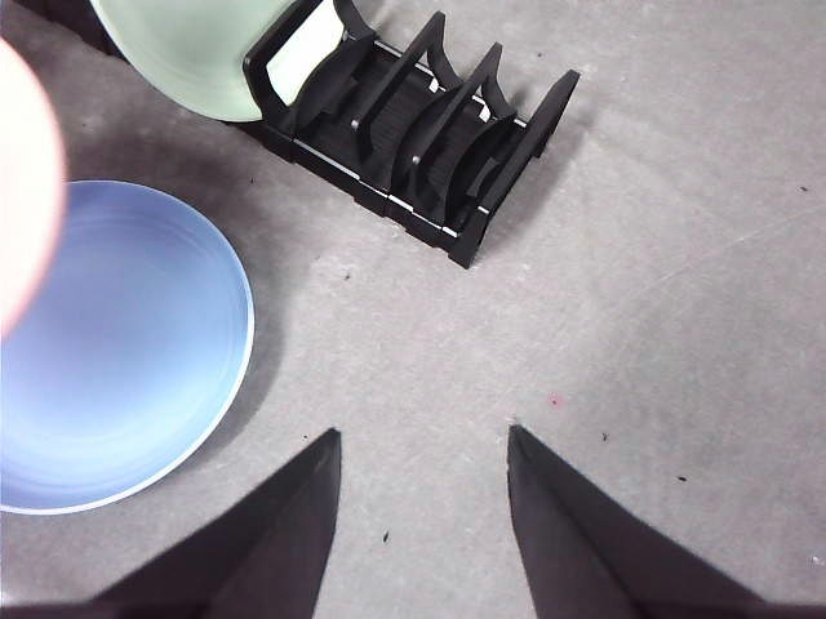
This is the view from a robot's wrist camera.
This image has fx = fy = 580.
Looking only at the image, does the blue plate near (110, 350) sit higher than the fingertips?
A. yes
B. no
A
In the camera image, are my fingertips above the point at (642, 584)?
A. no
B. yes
B
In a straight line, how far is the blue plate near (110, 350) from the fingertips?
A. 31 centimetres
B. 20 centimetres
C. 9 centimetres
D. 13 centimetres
A
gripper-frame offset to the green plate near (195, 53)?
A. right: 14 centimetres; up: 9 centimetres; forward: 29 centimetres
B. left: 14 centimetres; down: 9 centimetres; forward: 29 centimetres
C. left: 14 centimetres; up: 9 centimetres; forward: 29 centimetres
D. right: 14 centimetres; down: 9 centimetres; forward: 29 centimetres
C
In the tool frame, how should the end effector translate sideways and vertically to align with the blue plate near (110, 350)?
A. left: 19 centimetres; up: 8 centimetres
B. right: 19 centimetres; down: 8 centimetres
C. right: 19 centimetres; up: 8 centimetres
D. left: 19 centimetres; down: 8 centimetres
D
